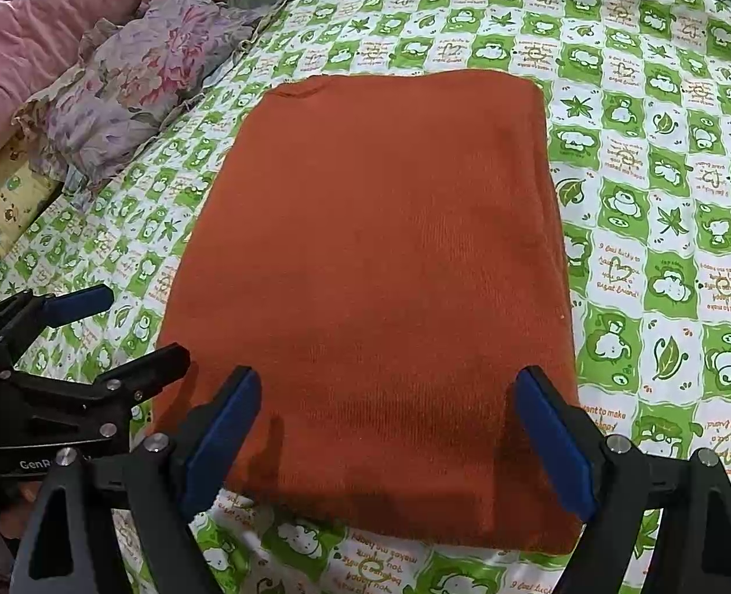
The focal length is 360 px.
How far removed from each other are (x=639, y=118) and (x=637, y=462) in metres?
0.271

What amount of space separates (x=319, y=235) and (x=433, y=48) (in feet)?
0.768

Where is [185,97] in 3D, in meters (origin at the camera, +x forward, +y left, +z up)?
(0.421, 0.273, 0.288)

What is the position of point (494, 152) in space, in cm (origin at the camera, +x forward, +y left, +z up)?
(17.4, -6.9, 7.8)

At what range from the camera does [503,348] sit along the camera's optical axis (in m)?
0.135

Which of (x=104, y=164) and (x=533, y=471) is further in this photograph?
(x=104, y=164)

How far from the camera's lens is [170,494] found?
0.199 ft

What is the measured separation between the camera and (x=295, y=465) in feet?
0.488

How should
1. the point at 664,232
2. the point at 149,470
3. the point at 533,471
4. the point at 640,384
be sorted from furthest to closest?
1. the point at 664,232
2. the point at 640,384
3. the point at 533,471
4. the point at 149,470

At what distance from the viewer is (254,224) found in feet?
0.669

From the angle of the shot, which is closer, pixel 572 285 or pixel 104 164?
pixel 572 285

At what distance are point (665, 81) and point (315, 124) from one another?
1.001ft

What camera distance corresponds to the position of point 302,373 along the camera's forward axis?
0.525 ft

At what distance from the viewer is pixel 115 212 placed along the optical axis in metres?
0.361

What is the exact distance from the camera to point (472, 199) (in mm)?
168

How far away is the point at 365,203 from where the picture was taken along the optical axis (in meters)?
0.186

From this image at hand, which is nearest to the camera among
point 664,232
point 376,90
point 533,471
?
point 533,471

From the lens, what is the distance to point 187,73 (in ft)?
1.302

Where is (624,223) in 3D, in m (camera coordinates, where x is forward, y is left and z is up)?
(0.179, -0.163, 0.044)

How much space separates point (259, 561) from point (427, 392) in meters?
0.138

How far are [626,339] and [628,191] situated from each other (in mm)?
107

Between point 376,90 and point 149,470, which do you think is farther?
point 376,90

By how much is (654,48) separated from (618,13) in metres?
0.052
